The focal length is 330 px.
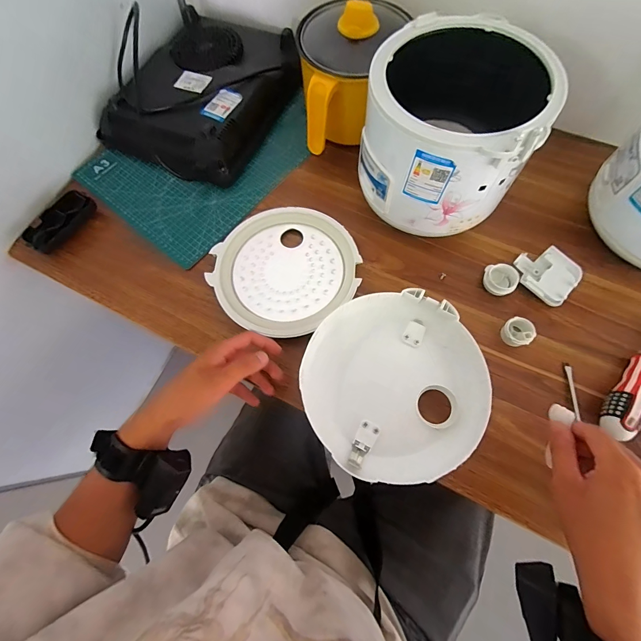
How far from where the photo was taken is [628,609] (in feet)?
0.75

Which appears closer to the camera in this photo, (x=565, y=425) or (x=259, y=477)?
(x=565, y=425)

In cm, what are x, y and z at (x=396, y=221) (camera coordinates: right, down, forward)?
(10.5, -13.6, 45.4)

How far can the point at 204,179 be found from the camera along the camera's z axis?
540 millimetres

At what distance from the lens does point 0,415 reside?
0.73m

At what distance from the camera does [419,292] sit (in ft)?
1.30

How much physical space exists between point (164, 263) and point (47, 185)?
0.26 m

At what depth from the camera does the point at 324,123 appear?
48.3cm

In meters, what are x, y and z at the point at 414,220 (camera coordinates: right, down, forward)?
(0.125, -0.134, 0.438)

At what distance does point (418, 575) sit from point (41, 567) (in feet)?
1.45

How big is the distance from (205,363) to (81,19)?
554mm

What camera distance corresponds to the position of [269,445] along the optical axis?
587mm

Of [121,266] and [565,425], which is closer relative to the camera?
[565,425]

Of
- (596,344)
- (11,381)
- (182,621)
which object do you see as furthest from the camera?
(11,381)

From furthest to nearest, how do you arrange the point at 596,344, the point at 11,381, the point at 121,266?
the point at 11,381 → the point at 121,266 → the point at 596,344

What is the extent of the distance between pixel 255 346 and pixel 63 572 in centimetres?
25.7

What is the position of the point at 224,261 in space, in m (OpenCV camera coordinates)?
(-0.139, -0.085, 0.473)

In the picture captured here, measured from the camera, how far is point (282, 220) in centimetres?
49.3

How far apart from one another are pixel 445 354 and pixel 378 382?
8.7 cm

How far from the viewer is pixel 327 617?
0.30m

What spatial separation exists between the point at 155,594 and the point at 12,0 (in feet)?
2.13

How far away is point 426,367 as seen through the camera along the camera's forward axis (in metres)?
0.40
